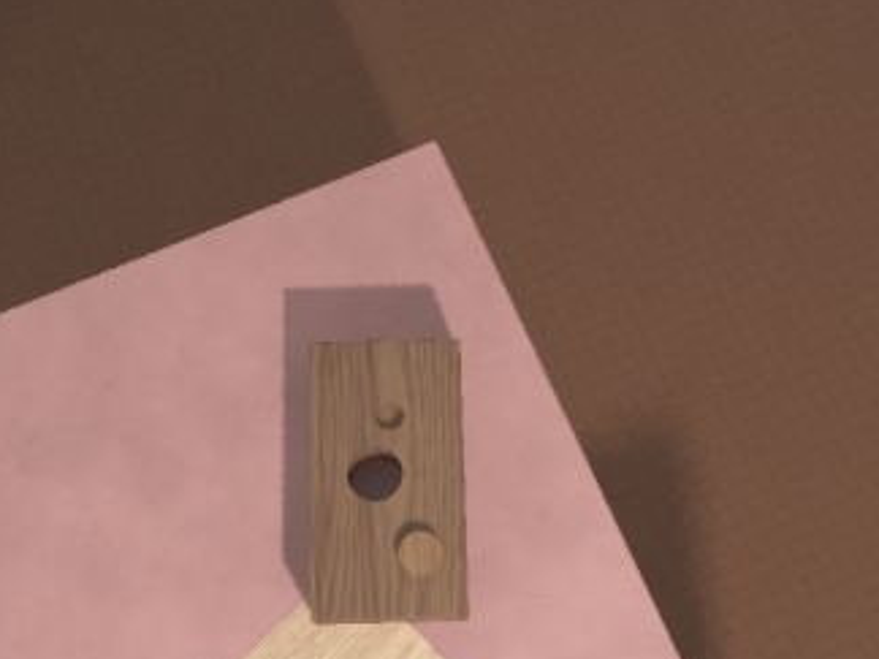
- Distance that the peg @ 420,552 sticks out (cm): 0.8 centimetres
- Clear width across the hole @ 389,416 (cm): 2.0 centimetres
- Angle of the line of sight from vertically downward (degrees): 17°
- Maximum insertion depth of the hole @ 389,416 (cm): 0.8 centimetres
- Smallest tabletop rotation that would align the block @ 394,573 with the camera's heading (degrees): 2°
